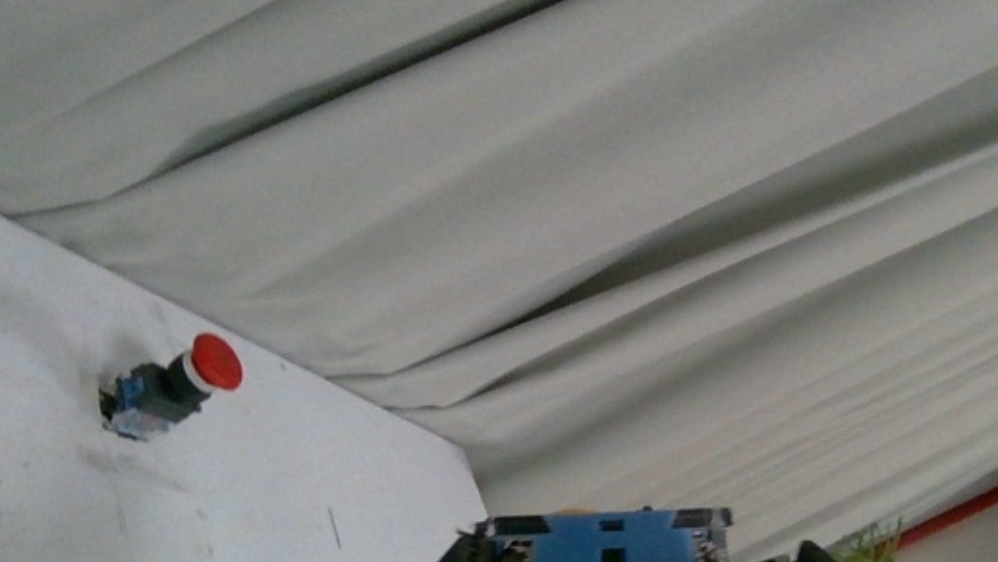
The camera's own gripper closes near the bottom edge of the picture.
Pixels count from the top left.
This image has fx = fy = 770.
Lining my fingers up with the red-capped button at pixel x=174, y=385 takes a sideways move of two hundred thirty-three millimetres left.
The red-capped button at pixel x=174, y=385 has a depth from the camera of four hundred forty-nine millimetres.
